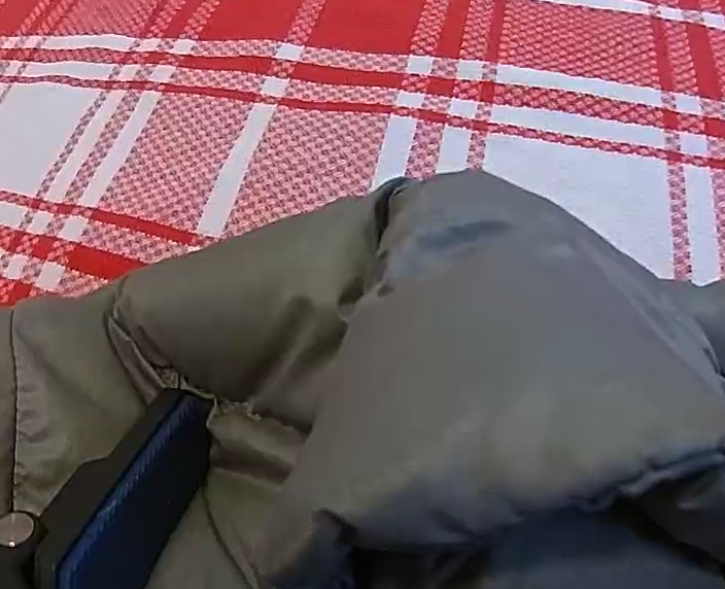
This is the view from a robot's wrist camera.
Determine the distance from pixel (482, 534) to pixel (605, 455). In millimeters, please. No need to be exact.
About 17 mm.
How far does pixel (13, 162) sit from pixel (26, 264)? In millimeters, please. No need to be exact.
About 42 mm.
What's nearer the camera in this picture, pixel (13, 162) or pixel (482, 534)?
Pixel (482, 534).
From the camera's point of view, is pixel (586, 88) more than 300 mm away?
Nope.
